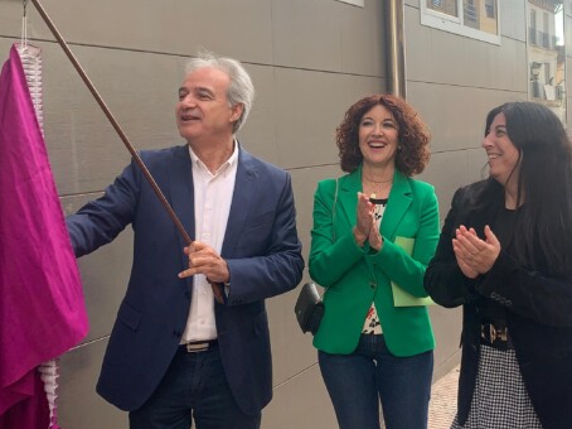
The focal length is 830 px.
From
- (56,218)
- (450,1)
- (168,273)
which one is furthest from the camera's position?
(450,1)

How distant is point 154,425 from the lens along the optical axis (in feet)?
9.14

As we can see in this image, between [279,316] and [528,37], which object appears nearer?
[279,316]

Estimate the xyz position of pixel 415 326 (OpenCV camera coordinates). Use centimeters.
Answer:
(49, 42, 313)

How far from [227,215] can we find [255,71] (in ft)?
4.57

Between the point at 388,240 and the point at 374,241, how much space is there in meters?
0.25

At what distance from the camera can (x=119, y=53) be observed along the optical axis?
3.22 meters

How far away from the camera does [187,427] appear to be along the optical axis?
113 inches

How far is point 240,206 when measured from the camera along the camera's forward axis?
2.83 metres

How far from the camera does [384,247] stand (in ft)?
9.98

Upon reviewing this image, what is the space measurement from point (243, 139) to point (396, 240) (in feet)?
3.66

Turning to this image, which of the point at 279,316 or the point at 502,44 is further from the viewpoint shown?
the point at 502,44

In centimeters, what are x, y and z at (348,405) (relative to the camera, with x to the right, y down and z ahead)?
(24, 71, 315)

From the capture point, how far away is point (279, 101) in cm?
426

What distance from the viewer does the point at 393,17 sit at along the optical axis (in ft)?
17.5

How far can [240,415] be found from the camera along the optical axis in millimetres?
2860

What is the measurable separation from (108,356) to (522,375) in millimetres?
1330

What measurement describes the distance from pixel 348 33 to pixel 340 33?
0.10 m

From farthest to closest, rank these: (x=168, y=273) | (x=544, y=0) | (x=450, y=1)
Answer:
(x=544, y=0) > (x=450, y=1) > (x=168, y=273)

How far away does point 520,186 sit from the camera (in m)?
2.68

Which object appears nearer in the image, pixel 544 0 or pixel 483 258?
pixel 483 258

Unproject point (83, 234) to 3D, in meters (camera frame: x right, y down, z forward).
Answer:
(-0.62, 0.06, 2.66)

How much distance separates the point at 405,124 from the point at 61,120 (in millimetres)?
1291
